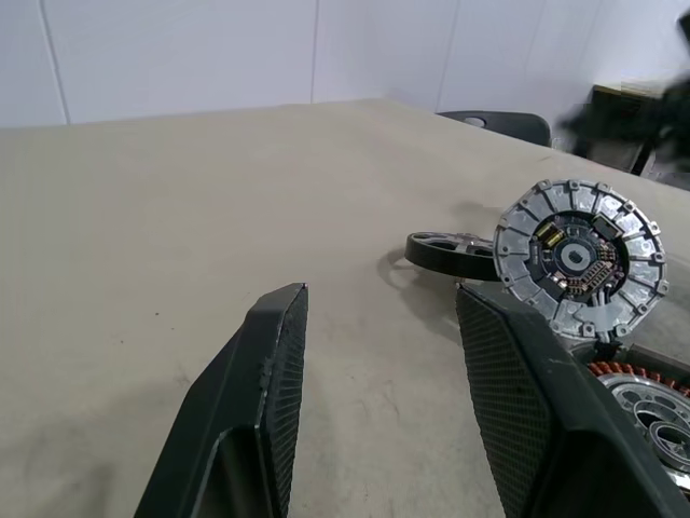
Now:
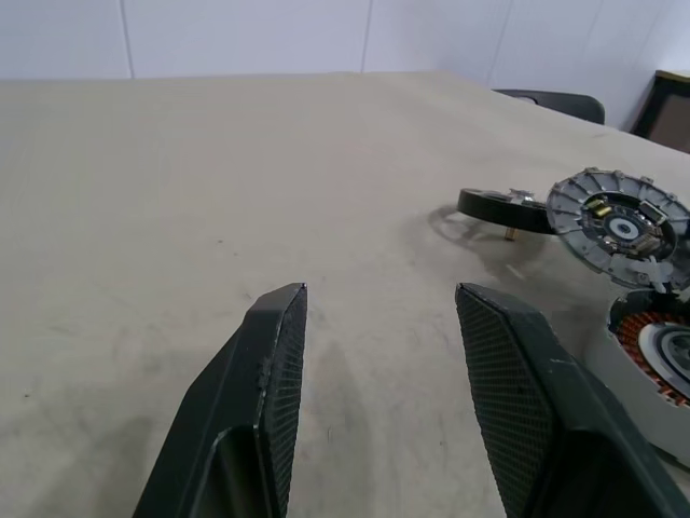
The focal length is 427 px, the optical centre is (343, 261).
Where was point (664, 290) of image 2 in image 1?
[608, 340]
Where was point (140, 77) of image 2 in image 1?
[77, 121]
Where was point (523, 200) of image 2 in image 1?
[468, 245]
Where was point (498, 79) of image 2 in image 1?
[445, 102]
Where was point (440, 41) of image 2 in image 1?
[387, 69]
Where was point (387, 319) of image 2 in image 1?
[333, 393]
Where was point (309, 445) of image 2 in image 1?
out of view
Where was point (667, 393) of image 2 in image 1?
hidden
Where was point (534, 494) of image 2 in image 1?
on the gripper
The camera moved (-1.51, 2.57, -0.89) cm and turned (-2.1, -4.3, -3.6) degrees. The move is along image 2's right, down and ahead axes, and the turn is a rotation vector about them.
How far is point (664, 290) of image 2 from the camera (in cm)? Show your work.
Match in image 1: (608, 340)
Lens distortion: too large to triangulate
Depth by eye: about 19.8 cm
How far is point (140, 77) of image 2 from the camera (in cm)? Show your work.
Match in image 1: (77, 121)
Lens distortion: small
With the camera's turn undone = (77, 121) rotated by (2.1, 4.3, 3.6) degrees = (126, 95)
Shift in y = 95 - 77 = 18 px
Pixels from centre = 95 - 261 = -166 px
Depth = (focal length * move down - pixels from centre * move ahead) / shift = (427 * 2.57 - (-166) * (-0.89)) / 18 = (1097.39 - 147.74) / 18 = 949.65 / 18 = 52.8 cm
